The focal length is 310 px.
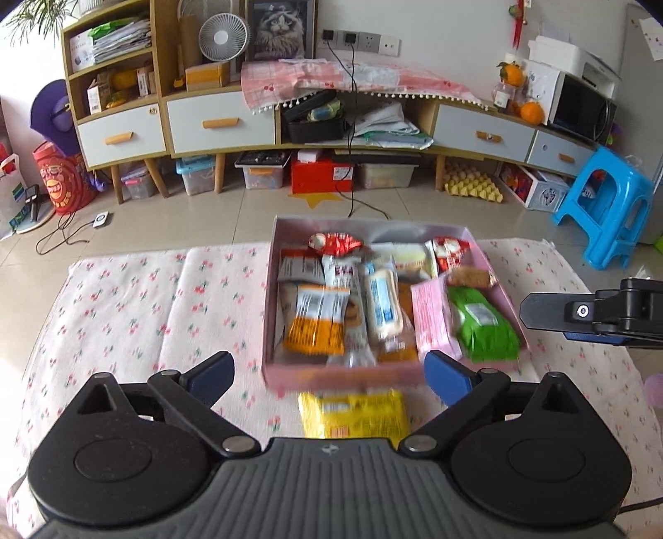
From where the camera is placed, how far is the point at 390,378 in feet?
0.805

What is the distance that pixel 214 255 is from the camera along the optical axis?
1.215 ft

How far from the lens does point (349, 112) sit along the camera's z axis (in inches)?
39.39

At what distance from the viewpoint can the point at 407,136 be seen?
96.4 cm

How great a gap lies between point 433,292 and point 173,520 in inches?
11.12

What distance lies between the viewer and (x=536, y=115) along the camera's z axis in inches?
35.07

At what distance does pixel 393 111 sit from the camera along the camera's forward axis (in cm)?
96.1

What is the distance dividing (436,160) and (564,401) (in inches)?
48.29

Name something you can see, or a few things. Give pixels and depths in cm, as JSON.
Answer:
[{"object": "pink pack", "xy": [435, 317], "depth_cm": 26.7}, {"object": "white cloth", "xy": [137, 307], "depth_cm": 30.7}, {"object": "orange pack", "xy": [317, 321], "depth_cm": 26.3}, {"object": "yellow pack", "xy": [354, 415], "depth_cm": 22.3}, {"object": "green pack", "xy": [483, 324], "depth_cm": 24.5}, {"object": "white bar", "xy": [383, 303], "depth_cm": 29.3}]

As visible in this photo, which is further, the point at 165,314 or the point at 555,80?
the point at 555,80

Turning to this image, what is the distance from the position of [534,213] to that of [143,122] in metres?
1.638

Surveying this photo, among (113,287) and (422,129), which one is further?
(422,129)

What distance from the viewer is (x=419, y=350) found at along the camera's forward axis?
0.872 ft

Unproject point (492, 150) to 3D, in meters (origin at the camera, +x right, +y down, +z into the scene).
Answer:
(0.649, -0.522, 1.023)

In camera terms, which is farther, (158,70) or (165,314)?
(158,70)

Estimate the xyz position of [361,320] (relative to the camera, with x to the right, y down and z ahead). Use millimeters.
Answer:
(30, 35, 280)

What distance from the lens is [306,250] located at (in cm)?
36.7

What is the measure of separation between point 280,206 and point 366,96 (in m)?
0.524
